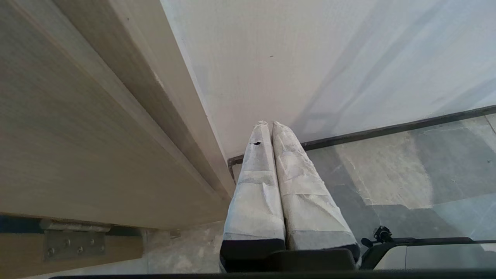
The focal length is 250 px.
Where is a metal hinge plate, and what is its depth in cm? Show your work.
Location: (73, 245)
Edge pixels: (74, 231), (74, 258)
Size in pixels = 258 − 231 = 27 px
Physical size ≈ 4.0 cm
Distance = focal length × physical size / size in pixels = 250 × 4.0 / 27 = 37.0 cm
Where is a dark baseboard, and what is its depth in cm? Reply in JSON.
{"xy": [359, 136], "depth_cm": 76.9}
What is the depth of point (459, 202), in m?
0.70
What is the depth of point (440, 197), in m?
0.71
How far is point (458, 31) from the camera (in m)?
0.38
